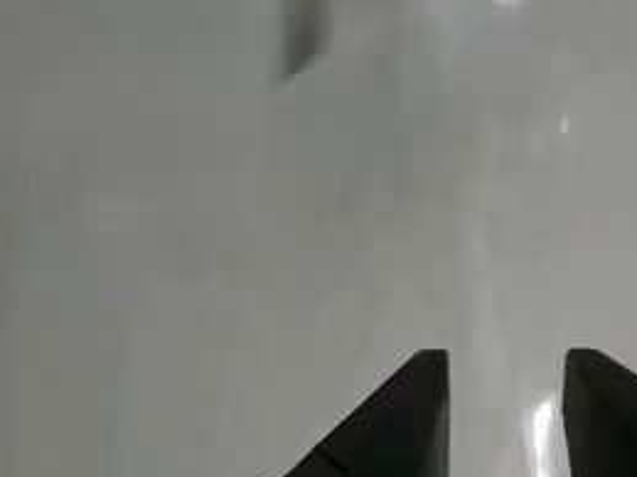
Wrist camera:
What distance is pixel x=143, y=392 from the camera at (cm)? About 36.8 cm
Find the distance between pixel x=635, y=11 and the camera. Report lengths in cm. About 31.8 cm
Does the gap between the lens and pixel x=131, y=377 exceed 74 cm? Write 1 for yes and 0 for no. 0
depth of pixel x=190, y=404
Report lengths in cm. About 35.6 cm
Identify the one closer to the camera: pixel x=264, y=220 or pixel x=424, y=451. Pixel x=424, y=451
